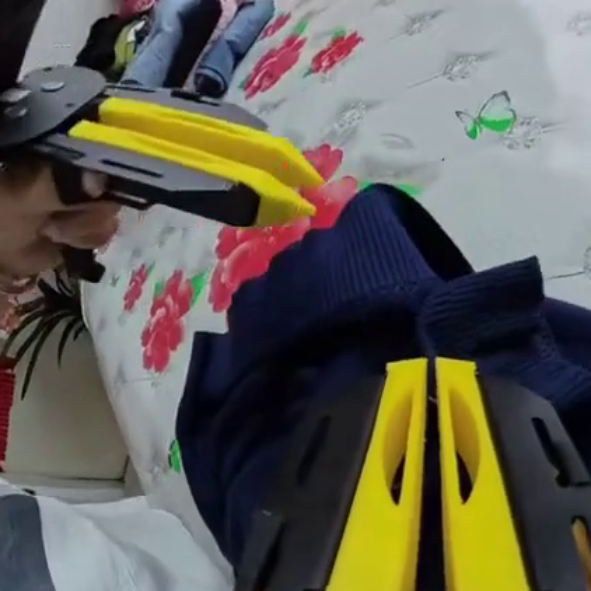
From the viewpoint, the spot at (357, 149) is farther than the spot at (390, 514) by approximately 26.3 centimetres.
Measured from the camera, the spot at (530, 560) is 4.7 centimetres away.
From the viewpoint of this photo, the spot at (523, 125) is 22.0 centimetres away.
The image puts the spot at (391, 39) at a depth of 37.4 centimetres.
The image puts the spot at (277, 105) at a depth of 48.3 centimetres.
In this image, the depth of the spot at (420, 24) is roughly 35.1 centimetres.
